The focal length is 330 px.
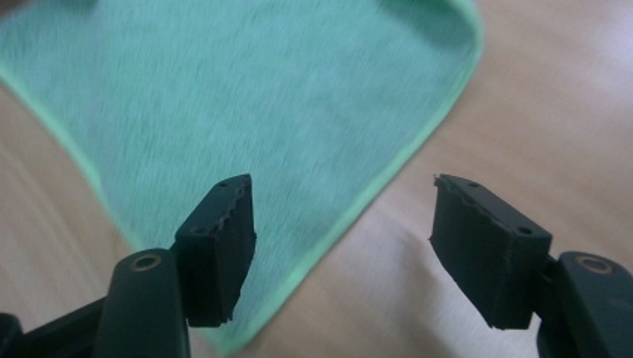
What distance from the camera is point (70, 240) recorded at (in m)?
0.134

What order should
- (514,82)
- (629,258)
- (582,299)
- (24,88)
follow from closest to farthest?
(582,299) → (629,258) → (514,82) → (24,88)

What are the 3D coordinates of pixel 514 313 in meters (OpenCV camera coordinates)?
(0.042, 0.029, 0.069)

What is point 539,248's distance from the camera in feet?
0.213

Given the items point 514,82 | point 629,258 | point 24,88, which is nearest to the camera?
point 629,258

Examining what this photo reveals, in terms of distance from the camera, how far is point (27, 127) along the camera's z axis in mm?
163

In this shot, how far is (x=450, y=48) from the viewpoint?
0.538ft

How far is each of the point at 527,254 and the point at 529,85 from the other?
117 millimetres

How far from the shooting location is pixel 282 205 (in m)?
0.133

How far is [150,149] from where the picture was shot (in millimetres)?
151

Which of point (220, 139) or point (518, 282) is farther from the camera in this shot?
point (220, 139)

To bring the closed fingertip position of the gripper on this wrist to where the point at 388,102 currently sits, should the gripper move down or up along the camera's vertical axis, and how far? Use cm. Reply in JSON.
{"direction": "up", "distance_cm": 4.2}

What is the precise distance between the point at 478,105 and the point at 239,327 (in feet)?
0.449

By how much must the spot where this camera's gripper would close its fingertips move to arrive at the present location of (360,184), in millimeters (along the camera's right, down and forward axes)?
(10, -4, 22)

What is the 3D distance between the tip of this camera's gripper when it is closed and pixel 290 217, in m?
0.028

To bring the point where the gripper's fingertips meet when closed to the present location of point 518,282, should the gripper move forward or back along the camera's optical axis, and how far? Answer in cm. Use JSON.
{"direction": "back", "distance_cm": 4.5}

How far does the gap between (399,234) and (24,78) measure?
8.53 inches

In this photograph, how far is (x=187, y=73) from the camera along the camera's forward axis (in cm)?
17.0

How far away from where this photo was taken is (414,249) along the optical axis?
0.121 meters

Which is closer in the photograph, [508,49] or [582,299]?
[582,299]

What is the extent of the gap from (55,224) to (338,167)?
123 millimetres

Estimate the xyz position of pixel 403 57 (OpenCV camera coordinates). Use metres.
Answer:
(0.044, -0.061, 0.164)

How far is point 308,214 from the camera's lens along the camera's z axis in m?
0.130

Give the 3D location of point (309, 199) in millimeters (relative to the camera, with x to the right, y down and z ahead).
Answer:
(-3, 8, 133)

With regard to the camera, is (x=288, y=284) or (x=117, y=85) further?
(x=117, y=85)

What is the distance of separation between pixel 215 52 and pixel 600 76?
18.9cm

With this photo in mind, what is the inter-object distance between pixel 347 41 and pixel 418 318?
13.7 cm
